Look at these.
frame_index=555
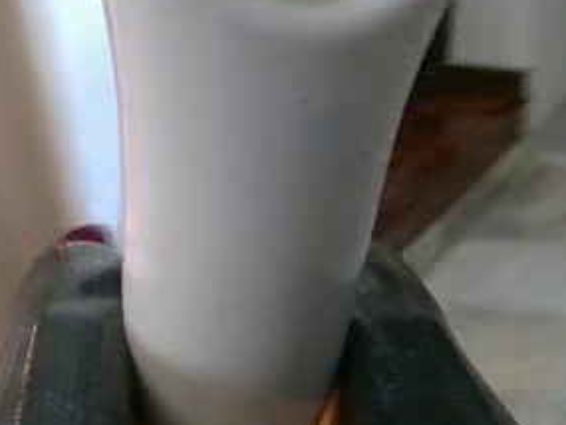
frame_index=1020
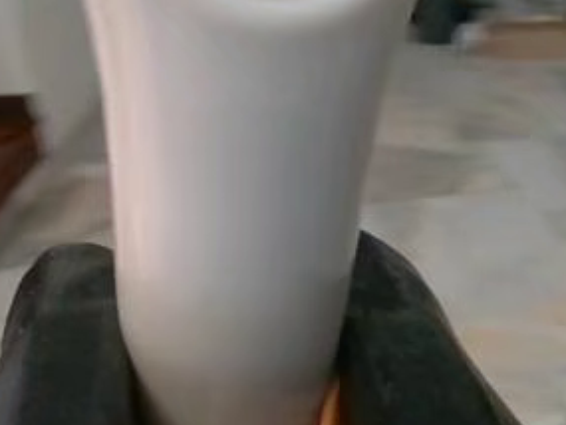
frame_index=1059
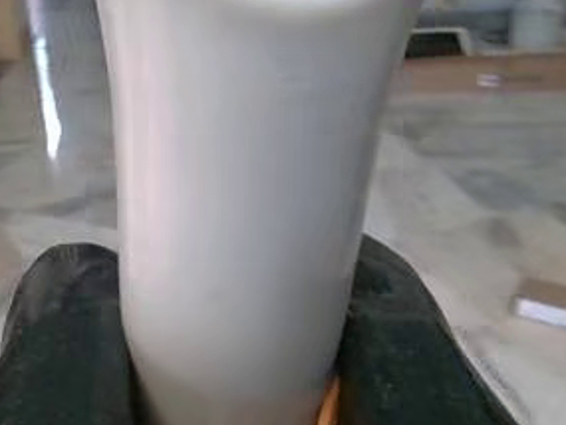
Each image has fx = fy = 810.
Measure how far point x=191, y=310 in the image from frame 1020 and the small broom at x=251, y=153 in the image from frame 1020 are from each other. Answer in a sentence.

A straight line from point x=191, y=310 in the image from frame 1020 to the small broom at x=251, y=153 in the image from frame 1020 would be 1.4 cm long.

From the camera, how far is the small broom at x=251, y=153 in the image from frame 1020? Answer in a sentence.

The estimated depth of the small broom at x=251, y=153 in the image from frame 1020 from the camera is 6.0 cm.

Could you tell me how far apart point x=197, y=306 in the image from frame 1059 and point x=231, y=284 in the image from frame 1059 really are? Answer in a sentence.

The direct distance between point x=197, y=306 in the image from frame 1059 and point x=231, y=284 in the image from frame 1059 works out to 0.4 cm.

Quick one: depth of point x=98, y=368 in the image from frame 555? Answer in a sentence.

From where the picture was taken, point x=98, y=368 in the image from frame 555 is about 6.5 cm away.

